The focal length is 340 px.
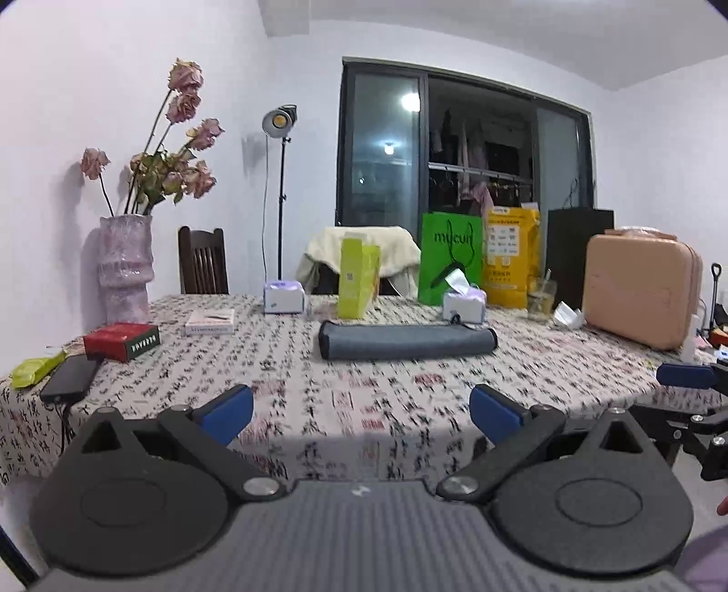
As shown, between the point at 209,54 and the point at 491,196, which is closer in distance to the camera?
the point at 209,54

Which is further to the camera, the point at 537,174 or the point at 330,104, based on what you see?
the point at 537,174

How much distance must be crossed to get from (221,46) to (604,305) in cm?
179.8

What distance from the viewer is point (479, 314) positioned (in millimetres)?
749

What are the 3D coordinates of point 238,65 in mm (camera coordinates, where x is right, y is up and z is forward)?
(-679, 1302, 1433)

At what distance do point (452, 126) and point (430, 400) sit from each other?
12.209 feet

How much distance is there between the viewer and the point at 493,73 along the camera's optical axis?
219.3cm

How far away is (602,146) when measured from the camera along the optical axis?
2387 mm

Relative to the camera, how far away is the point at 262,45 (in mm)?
1802

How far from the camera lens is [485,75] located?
2194 millimetres

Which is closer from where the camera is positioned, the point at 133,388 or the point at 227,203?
the point at 133,388

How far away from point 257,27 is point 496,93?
6.616 feet

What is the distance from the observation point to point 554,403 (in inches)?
14.09

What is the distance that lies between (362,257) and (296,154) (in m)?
1.720

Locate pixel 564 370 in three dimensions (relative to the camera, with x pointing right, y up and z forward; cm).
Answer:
(31.7, -10.5, 45.8)

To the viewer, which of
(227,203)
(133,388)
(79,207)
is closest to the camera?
(133,388)

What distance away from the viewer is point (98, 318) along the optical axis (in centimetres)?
58.6

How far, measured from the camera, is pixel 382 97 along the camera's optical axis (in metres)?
2.250

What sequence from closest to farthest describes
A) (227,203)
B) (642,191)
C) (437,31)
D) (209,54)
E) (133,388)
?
(133,388) < (209,54) < (227,203) < (437,31) < (642,191)

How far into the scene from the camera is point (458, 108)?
318.0 centimetres

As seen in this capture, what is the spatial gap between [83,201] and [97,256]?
5.16 inches

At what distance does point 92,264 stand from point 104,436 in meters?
0.720

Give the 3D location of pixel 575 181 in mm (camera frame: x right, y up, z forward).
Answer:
(1962, 1121, 2531)
